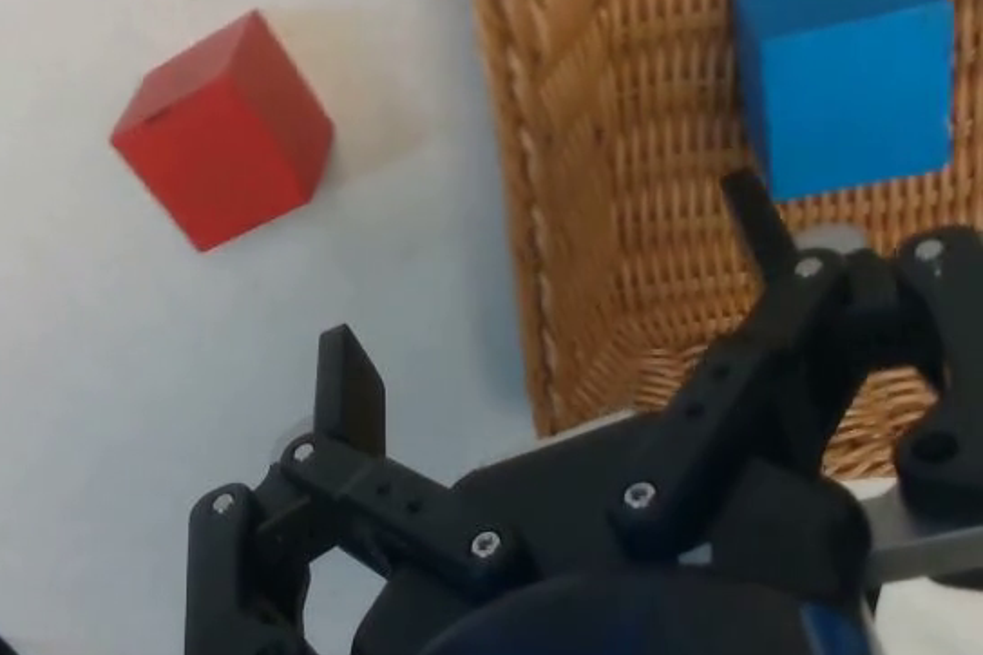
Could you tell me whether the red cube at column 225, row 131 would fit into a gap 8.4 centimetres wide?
Yes.

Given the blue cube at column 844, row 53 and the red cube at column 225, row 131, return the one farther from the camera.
The red cube.

